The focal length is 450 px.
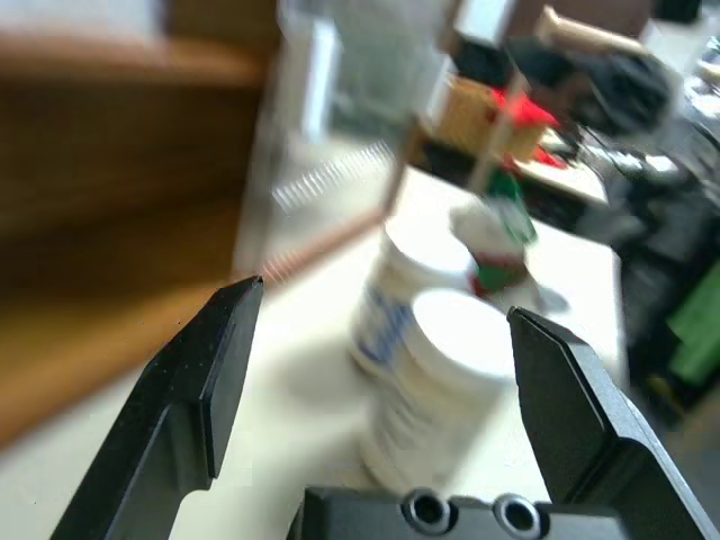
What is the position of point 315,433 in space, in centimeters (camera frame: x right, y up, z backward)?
(-2.7, -9.9, -27.0)

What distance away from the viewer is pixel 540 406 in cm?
9.2

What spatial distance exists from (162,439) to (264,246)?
11.26 inches

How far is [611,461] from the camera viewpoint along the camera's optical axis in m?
0.072

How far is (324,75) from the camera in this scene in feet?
0.771

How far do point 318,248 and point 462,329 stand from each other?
0.759ft

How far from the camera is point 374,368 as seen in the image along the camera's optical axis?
31.8 cm

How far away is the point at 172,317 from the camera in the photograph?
0.285 meters

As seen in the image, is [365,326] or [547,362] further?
[365,326]

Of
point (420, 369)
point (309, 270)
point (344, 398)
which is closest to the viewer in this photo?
point (420, 369)

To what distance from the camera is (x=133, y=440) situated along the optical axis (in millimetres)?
63

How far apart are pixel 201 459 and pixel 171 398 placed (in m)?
0.014

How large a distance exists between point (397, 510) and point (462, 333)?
160 millimetres

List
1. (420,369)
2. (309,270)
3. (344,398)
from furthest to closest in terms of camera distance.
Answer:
1. (309,270)
2. (344,398)
3. (420,369)

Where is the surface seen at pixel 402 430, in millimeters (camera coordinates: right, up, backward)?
(21, -80, -222)

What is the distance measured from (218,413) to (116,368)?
0.216 metres

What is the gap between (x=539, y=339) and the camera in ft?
0.317

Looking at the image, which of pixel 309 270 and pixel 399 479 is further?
pixel 309 270

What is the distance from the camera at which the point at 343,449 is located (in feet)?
0.873

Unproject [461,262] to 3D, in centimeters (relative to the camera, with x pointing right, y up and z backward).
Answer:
(6.4, 0.6, -27.8)

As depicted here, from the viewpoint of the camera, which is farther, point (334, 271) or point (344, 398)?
point (334, 271)

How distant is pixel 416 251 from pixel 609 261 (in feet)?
1.686

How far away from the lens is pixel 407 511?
60 mm
